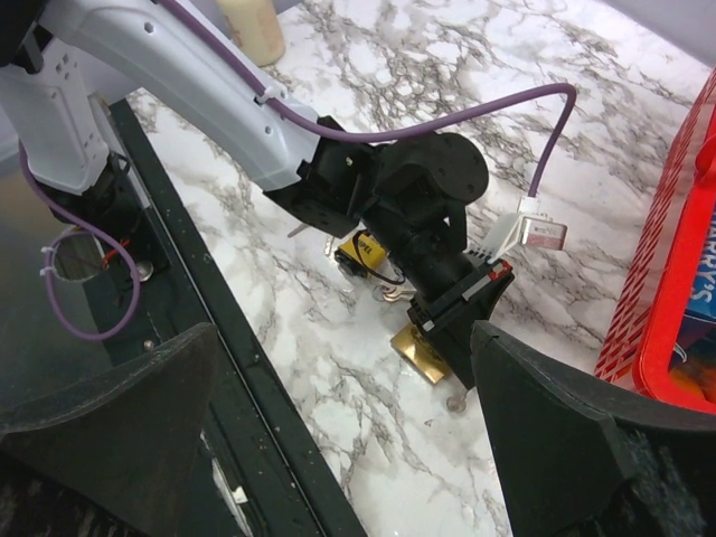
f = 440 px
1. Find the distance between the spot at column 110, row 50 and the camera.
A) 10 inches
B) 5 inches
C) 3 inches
A
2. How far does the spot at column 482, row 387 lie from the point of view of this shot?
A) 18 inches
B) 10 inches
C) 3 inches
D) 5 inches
D
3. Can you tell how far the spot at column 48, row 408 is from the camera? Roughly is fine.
3 inches
